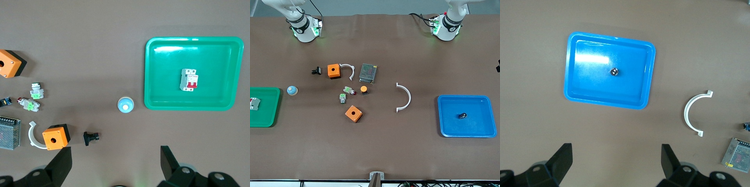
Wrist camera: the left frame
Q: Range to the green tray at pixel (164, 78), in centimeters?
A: 57.5 cm
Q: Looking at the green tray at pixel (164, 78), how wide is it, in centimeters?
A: 33.4 cm
